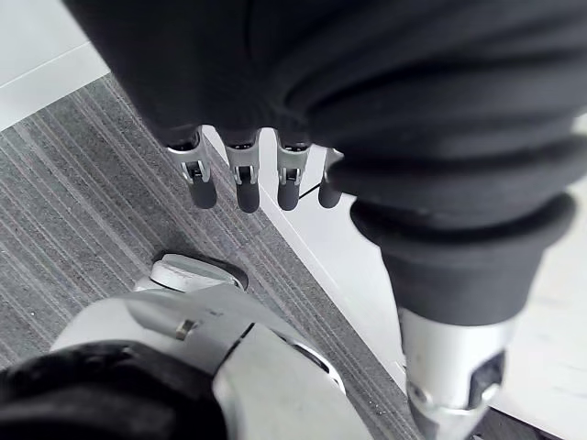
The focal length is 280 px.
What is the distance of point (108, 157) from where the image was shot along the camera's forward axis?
491mm

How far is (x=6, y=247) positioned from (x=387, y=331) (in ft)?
2.373

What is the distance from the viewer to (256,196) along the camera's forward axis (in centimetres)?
19.8

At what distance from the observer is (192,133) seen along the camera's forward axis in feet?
0.379

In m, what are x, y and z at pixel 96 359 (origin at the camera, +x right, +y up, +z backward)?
(-0.054, -0.035, -0.073)

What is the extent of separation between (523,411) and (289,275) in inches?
17.78

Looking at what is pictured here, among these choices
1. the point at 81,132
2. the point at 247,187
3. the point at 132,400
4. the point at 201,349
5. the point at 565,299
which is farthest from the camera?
the point at 81,132

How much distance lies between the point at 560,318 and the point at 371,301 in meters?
0.334

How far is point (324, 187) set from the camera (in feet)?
0.550

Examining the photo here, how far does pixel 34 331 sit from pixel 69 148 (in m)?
0.316

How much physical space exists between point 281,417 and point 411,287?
0.174 ft

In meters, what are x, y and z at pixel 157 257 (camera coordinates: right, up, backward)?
(-0.272, -0.054, -0.518)

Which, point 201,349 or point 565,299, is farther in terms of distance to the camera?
point 565,299

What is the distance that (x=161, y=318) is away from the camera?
0.321 feet

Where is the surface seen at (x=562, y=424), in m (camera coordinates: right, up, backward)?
(0.347, -0.263, -0.365)

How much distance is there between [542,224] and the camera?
0.041 meters

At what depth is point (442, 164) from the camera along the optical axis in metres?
0.044

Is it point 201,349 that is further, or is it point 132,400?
point 201,349

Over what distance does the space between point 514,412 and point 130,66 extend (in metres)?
0.650

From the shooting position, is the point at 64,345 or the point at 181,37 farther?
the point at 64,345

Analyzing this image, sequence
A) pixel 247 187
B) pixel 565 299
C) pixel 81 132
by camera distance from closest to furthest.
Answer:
pixel 247 187 → pixel 565 299 → pixel 81 132

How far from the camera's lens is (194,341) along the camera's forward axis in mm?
91

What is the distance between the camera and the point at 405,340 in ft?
0.240
